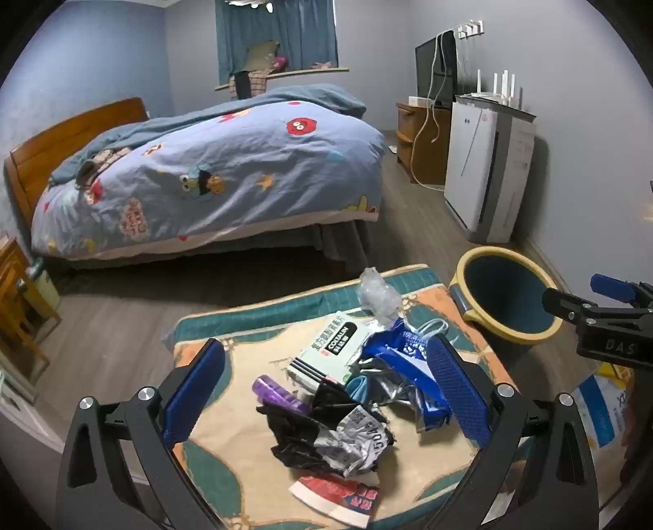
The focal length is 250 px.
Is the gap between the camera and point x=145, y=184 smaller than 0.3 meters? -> no
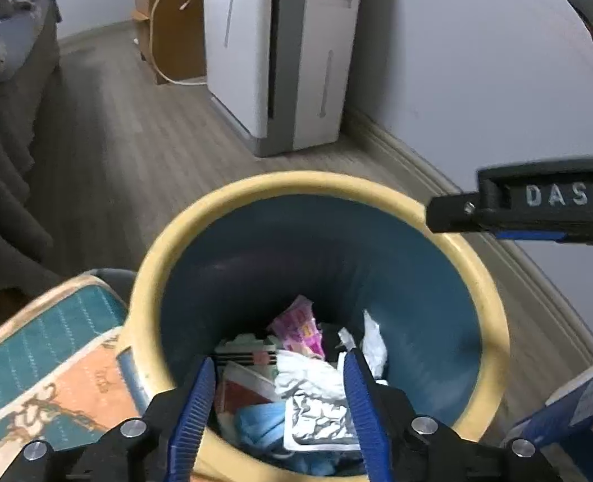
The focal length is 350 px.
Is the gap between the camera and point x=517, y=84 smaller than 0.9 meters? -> yes
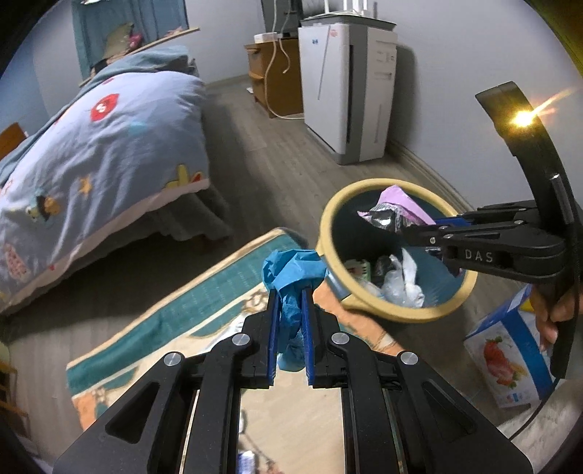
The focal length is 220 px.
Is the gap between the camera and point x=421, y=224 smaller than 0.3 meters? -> yes
